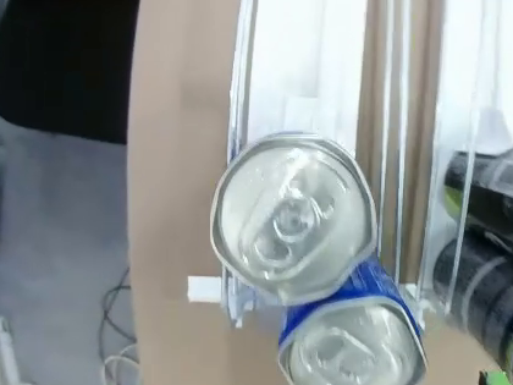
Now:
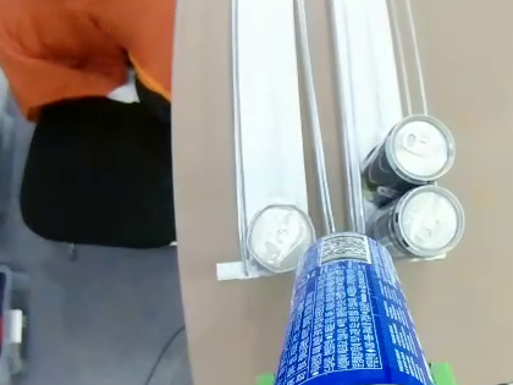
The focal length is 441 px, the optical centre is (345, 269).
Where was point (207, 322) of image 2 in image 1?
[171, 356]
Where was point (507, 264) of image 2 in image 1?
out of view
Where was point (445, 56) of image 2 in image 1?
out of view
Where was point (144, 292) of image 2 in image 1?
hidden
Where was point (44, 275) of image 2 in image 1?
[21, 150]
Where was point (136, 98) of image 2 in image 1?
out of view
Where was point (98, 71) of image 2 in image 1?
out of view
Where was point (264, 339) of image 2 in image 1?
out of view
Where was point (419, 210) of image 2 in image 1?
out of view
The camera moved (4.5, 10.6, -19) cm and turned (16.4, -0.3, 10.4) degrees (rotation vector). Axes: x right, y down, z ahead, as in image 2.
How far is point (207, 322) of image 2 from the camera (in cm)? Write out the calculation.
In image 1: (171, 356)
Lens distortion: too large to triangulate
Depth ≈ 44.9 cm
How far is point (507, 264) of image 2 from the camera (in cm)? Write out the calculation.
In image 1: out of view, so can't triangulate
Depth ≈ 50.1 cm
